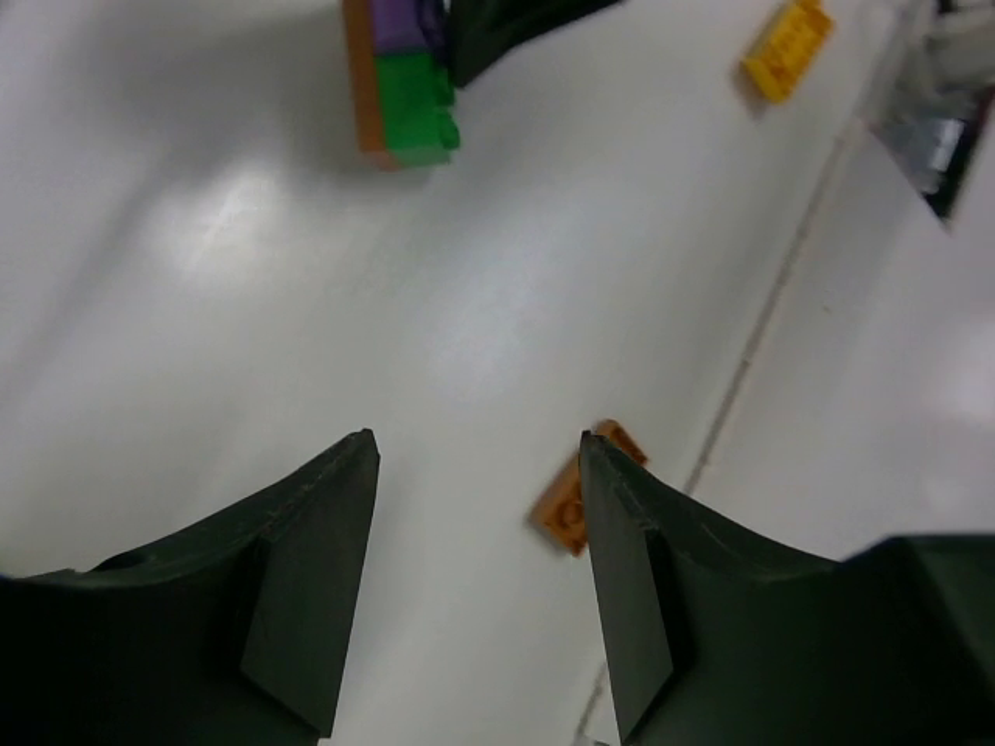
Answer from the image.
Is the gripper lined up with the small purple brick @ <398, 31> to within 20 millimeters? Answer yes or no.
no
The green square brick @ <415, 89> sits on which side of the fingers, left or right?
left
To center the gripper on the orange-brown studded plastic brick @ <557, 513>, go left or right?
right
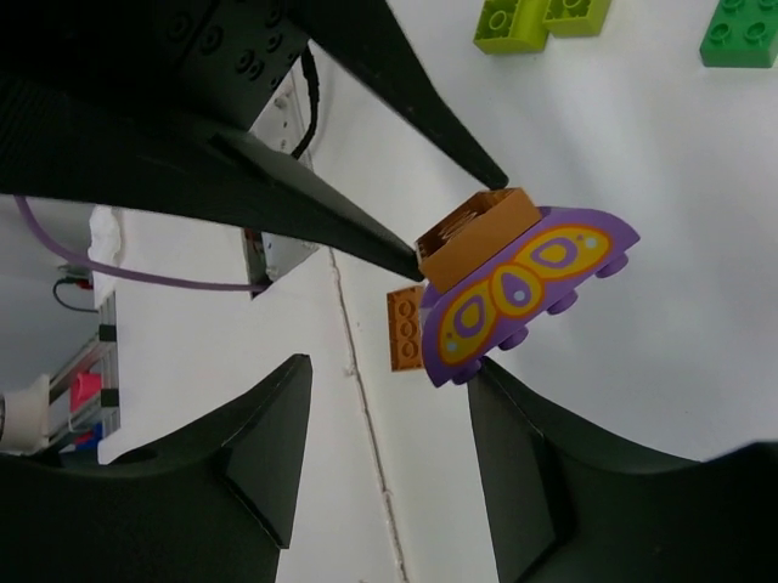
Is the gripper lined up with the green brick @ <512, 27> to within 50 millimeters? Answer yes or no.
no
